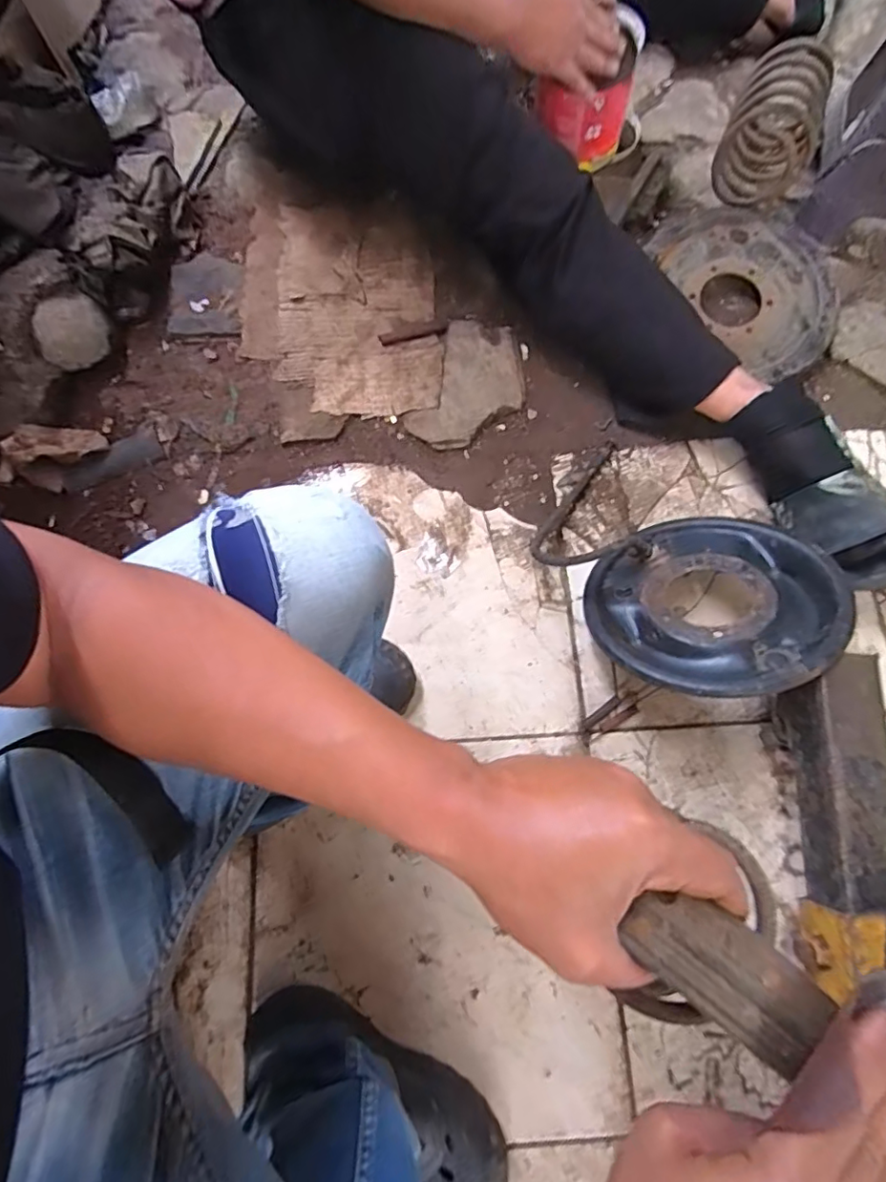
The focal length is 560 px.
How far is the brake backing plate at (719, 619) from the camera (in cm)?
65.4
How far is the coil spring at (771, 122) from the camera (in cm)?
90.1
